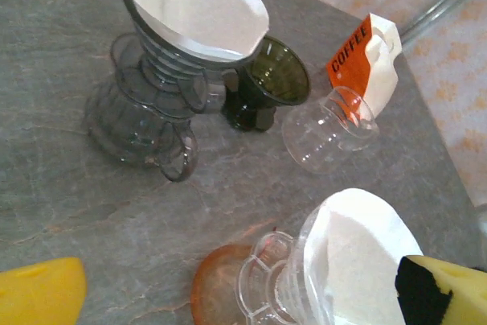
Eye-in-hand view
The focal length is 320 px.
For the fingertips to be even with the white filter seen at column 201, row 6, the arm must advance 15.8 cm.
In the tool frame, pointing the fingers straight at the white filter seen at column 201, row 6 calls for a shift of 2.6 cm left and 7.1 cm up.
